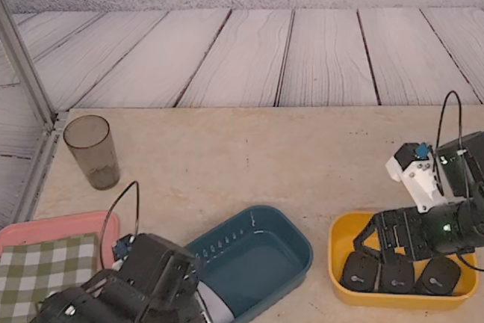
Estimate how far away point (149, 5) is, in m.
1.079
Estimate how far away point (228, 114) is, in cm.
124.8
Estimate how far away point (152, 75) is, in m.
1.197
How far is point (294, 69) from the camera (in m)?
1.197
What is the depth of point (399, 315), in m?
0.935
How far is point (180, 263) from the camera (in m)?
0.589
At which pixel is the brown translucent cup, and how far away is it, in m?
(88, 137), 1.020 m
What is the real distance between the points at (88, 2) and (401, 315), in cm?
80.5
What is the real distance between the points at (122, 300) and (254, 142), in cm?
66.6
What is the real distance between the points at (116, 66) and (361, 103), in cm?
53.9
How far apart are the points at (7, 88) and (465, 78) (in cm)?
95.1
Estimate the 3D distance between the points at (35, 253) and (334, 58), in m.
0.687
